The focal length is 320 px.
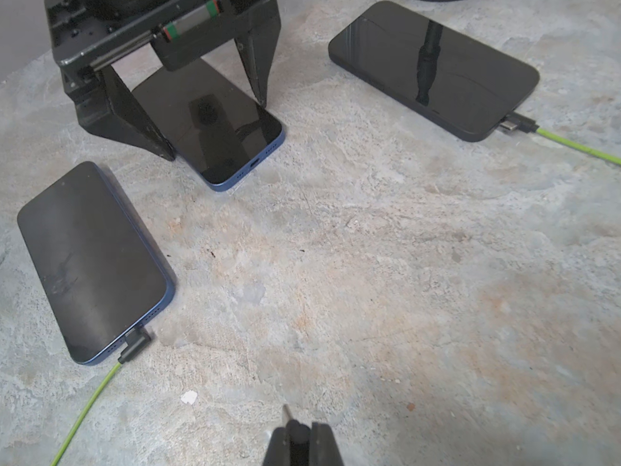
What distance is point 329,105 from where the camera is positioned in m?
0.261

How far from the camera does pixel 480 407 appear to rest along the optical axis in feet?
0.490

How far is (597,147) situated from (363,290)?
0.167 meters

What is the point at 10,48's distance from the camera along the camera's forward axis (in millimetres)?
405

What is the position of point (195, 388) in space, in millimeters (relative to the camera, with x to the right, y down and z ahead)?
(-65, 82, 172)

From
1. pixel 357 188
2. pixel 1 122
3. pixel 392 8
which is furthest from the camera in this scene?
pixel 1 122

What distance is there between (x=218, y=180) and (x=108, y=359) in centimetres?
12.9

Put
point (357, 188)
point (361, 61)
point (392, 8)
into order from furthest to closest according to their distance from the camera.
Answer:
point (392, 8), point (361, 61), point (357, 188)

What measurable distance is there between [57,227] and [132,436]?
15.7 cm

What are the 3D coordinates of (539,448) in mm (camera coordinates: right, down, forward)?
(102, 89, 139)

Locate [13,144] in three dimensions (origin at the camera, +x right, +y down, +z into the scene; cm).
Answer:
(-29.1, -8.1, 30.8)

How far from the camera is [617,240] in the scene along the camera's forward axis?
0.584 ft

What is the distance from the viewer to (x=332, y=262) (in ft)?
0.643

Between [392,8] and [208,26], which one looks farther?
[392,8]

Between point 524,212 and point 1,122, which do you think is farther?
point 1,122

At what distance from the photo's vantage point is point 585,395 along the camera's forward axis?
14.6cm

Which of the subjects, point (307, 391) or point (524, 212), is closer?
point (307, 391)

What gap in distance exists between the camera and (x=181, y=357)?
182 mm

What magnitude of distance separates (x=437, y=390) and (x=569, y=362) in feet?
0.207

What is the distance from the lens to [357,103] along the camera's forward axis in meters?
0.257

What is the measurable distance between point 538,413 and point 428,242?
0.093 meters

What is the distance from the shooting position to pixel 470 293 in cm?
17.5

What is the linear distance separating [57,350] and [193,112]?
0.188m
